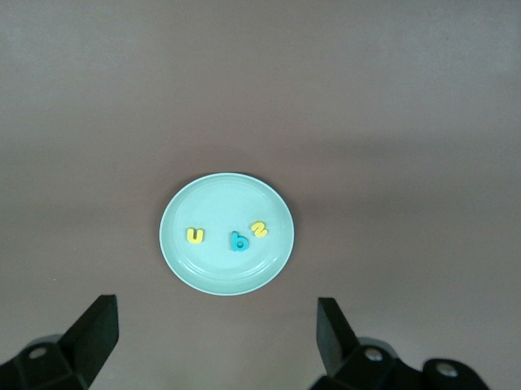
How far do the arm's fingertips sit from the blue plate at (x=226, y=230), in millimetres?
355

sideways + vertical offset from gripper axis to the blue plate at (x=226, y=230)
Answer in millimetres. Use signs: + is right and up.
-11, -56

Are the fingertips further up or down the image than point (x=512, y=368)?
up

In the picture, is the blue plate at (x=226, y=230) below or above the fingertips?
above

